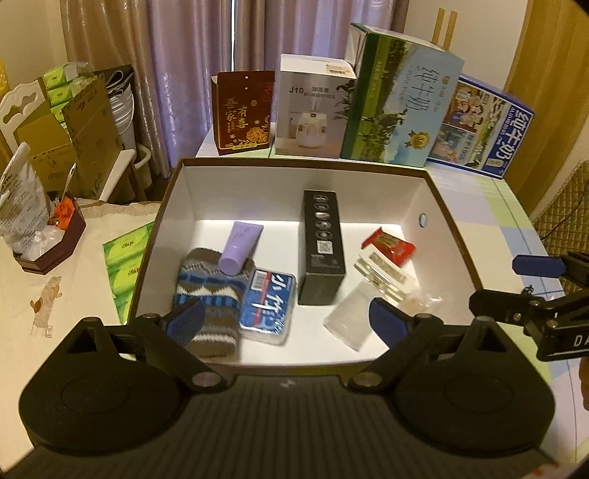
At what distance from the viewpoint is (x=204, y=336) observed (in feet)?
0.886

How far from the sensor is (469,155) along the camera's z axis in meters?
0.557

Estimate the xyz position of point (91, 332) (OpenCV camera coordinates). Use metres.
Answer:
(-0.067, 0.034, 0.072)

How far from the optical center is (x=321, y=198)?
1.147ft

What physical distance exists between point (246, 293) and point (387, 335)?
22.4 centimetres

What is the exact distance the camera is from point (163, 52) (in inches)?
42.12

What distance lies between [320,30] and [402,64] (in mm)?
945

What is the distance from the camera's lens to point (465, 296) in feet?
0.854

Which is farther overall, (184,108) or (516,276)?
(184,108)

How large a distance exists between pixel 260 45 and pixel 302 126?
0.929 meters

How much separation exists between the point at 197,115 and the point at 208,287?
1.379m

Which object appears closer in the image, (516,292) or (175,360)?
(175,360)

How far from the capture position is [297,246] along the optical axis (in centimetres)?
39.8

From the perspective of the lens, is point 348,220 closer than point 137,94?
Yes

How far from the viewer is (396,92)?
42.7 cm

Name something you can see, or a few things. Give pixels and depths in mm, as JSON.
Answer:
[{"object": "red candy", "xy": [388, 244], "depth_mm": 374}, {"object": "white humidifier box", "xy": [313, 110], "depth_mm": 466}, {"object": "black carton", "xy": [323, 247], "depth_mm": 301}, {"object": "blue milk box", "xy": [485, 125], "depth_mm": 485}, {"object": "tall milk carton", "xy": [398, 103], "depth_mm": 445}, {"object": "dark tray", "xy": [51, 243], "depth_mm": 604}]

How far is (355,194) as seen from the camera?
0.382 m

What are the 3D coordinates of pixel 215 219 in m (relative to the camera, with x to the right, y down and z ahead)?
(-0.111, -0.022, 0.414)
